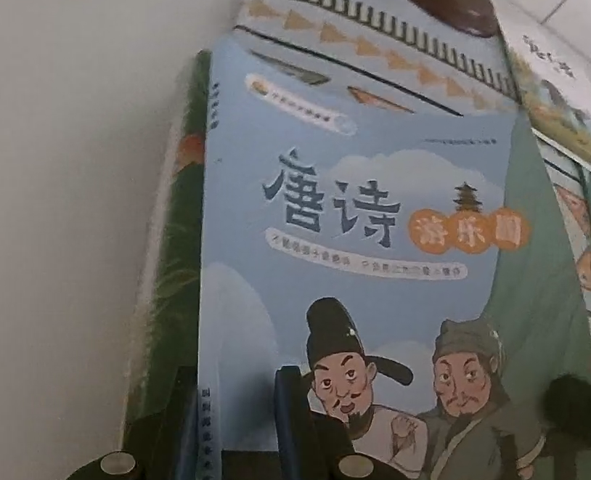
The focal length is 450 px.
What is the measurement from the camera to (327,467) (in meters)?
0.08

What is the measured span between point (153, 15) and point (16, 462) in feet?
0.85

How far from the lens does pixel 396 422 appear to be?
0.14m

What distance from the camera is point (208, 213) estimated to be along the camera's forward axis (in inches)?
5.51

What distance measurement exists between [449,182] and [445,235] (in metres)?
0.03

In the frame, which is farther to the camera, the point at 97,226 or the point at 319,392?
the point at 97,226

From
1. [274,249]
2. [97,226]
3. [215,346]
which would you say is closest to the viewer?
[215,346]

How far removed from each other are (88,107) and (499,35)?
1.352ft

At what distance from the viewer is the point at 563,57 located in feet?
1.52

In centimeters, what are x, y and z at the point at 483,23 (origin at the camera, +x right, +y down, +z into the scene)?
(19.4, -21.7, 38.5)

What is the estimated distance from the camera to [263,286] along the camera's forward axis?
142 millimetres

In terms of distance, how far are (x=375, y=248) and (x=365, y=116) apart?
0.06m

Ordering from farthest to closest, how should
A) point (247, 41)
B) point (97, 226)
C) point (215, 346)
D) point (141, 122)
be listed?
point (247, 41) > point (141, 122) > point (97, 226) > point (215, 346)

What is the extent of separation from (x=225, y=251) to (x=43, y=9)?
22.0cm

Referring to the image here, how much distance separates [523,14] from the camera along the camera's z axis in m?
0.48

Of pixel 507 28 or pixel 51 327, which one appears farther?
pixel 507 28

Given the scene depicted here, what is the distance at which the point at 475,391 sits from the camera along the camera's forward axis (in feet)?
0.50

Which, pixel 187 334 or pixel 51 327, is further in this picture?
pixel 51 327

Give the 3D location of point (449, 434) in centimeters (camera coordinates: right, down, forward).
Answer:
(5.6, 6.8, 14.2)

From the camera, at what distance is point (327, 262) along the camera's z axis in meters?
0.16

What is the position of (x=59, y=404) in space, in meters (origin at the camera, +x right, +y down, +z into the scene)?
(-0.092, 0.064, 0.150)

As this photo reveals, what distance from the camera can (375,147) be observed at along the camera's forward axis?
189mm
